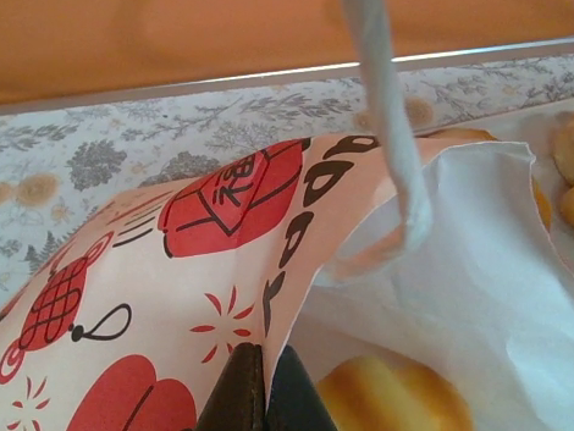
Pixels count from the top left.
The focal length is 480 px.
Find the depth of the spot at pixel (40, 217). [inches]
Roughly 16.1 inches
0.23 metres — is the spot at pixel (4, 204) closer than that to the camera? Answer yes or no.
No
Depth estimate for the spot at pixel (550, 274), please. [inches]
Roughly 6.1 inches
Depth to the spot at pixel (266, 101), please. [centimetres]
Roughly 47.4 centimetres
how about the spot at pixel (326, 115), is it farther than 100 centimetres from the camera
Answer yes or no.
No
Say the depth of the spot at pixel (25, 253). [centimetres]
Roughly 38.8 centimetres
